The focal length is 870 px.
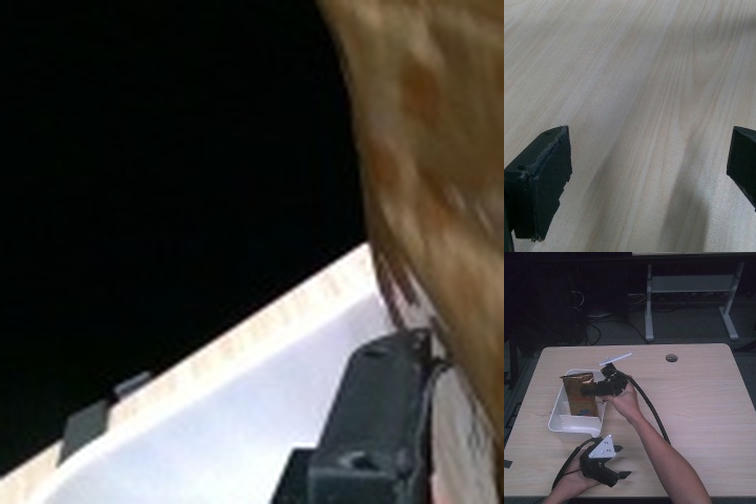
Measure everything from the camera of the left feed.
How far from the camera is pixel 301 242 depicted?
1001mm

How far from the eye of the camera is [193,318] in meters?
1.064

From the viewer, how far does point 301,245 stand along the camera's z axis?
3.290ft

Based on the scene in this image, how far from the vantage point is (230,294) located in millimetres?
1043

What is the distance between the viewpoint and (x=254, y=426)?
0.212 m

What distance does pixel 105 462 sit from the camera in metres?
0.215

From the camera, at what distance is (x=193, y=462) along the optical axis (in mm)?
216

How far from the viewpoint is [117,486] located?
217 millimetres

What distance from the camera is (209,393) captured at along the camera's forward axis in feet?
0.681
